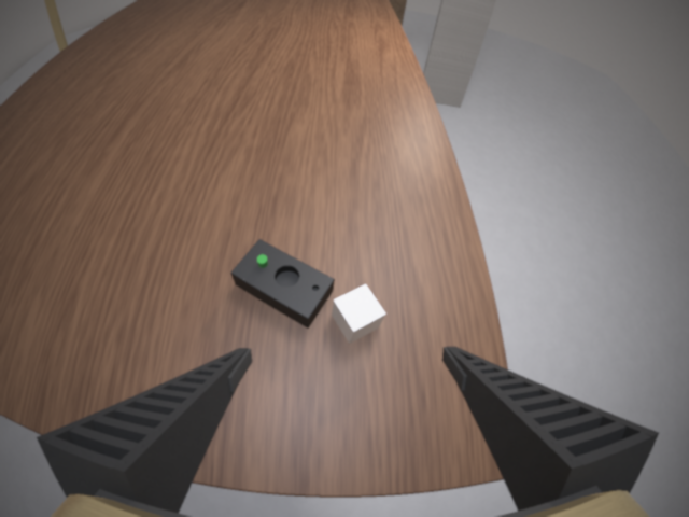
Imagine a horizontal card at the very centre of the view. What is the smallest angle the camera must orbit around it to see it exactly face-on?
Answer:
33 deg
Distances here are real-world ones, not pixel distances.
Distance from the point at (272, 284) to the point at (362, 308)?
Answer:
7 cm
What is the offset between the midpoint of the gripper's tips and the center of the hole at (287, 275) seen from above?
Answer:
10 cm
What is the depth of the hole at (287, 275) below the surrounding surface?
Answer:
1 cm
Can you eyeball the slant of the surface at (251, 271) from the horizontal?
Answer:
0 deg
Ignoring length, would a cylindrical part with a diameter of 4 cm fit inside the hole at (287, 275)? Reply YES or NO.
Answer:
NO
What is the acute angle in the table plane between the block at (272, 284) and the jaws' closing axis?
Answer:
29 deg
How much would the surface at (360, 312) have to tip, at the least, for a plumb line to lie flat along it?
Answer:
90 deg
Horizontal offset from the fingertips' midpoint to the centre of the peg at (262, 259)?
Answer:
12 cm
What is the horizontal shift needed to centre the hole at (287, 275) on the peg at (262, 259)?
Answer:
2 cm
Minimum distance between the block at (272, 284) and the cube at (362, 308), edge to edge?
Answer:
1 cm
